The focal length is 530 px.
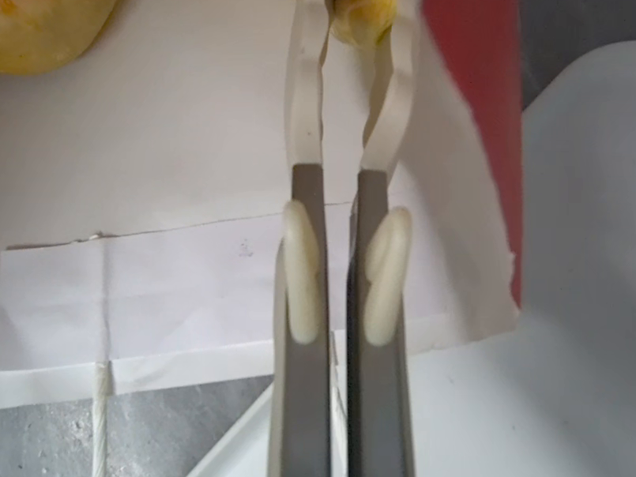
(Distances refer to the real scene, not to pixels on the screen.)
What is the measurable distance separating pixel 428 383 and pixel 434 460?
0.025 m

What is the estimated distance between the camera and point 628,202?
0.616ft

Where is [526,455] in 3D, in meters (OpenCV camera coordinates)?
(0.073, 0.071, 0.180)

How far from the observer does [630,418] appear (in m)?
0.177

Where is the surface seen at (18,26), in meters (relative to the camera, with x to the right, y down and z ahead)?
(-0.099, -0.066, 0.183)

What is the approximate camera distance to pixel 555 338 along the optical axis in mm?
184

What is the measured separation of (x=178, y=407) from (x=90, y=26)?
13.5 centimetres

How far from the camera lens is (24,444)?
211mm

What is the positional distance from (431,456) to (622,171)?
0.386ft

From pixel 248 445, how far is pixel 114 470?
2.14 inches

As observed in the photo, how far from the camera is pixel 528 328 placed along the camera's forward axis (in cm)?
18.6

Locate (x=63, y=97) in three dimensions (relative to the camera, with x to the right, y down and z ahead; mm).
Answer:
(-97, -50, 210)

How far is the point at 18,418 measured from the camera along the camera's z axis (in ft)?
0.694

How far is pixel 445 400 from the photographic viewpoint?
0.612ft

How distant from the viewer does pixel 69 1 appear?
18.8cm

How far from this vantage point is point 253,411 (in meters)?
0.190
